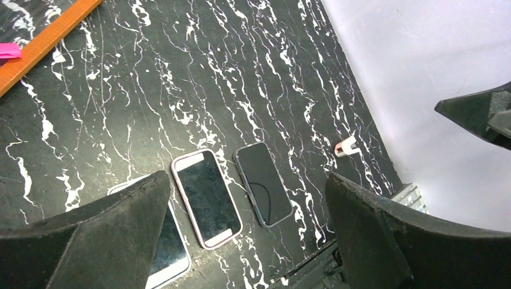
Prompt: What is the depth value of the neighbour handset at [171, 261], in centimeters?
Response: 36.3 centimeters

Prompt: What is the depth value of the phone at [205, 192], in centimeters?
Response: 41.5 centimeters

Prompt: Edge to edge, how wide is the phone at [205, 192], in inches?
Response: 2.9 inches

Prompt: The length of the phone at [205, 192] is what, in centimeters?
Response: 15.2 centimeters

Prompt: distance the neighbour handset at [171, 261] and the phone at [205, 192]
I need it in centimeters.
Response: 11.0 centimeters

